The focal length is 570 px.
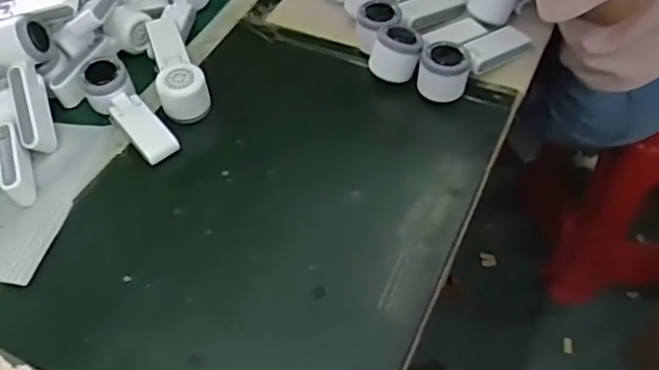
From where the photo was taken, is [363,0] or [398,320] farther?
[363,0]

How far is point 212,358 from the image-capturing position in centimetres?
52.3

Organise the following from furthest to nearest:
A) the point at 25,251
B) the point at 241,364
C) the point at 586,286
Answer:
the point at 586,286 → the point at 25,251 → the point at 241,364

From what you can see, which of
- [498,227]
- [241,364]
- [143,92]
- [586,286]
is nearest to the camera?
[241,364]

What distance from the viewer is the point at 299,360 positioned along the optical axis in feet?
1.71

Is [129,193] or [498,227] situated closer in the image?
[129,193]

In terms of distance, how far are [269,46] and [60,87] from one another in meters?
0.28

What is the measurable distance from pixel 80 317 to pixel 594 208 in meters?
0.94

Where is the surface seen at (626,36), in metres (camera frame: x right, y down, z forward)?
(0.380, -0.190, 0.732)

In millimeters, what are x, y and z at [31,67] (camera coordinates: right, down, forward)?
(-360, -142, 690)

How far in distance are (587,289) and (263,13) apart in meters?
0.89

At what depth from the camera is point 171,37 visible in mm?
735

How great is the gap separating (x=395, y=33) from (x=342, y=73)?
0.320 ft

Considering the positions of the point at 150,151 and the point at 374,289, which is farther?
the point at 150,151

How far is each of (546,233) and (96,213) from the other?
980mm

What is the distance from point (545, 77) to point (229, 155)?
1.628 ft

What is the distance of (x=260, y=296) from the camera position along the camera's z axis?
0.56 metres

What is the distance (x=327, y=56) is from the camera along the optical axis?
0.76 meters

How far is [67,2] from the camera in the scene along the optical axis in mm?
725

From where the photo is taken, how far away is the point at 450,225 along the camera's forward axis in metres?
0.60

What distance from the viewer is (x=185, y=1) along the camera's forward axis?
2.675ft

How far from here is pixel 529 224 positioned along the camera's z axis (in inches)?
52.01

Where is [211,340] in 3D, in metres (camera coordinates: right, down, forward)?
(-0.110, 0.145, 0.532)
